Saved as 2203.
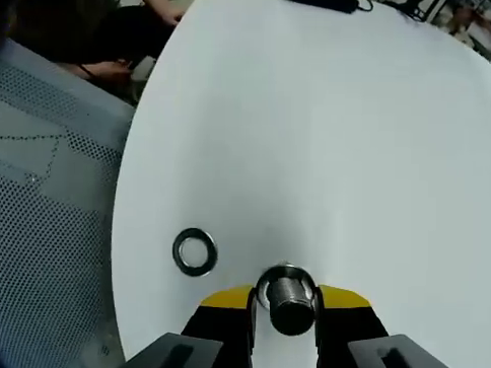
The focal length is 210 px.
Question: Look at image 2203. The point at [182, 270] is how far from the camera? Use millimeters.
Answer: 150

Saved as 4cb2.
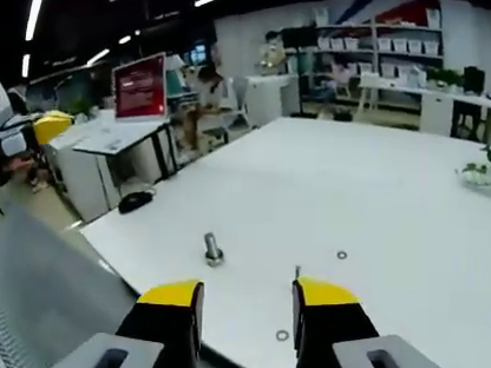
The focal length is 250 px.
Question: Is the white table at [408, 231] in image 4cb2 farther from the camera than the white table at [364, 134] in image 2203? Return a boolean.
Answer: true

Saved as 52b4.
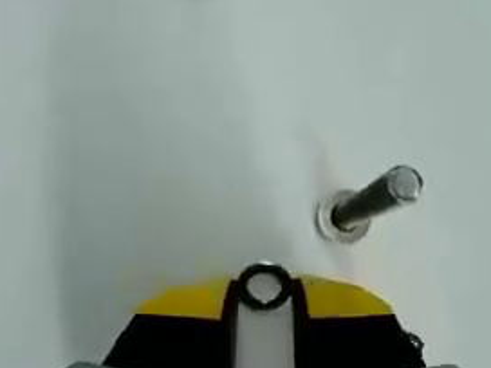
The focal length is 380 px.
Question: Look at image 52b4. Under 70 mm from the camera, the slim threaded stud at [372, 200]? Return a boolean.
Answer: false

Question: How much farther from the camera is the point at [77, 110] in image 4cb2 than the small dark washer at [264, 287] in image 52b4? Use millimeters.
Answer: 3029

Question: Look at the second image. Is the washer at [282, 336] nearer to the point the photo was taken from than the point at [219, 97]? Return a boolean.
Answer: true

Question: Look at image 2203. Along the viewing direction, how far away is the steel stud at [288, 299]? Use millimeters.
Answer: 78

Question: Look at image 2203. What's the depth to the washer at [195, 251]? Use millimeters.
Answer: 153

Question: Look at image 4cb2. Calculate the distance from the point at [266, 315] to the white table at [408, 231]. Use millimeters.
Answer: 360

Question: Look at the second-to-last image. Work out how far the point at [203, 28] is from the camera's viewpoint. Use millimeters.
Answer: 5364

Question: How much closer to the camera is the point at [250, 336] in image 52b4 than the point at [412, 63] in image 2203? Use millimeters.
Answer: 45

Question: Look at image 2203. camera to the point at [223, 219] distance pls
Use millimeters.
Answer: 157

